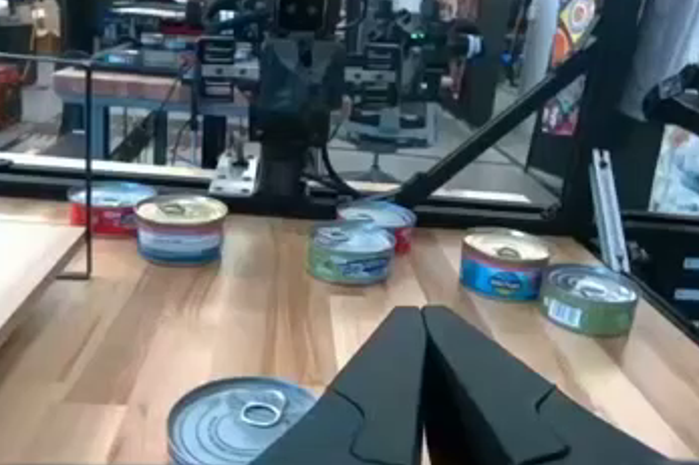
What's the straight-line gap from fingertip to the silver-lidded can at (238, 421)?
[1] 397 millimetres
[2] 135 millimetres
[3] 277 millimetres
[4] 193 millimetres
[3] 277 millimetres
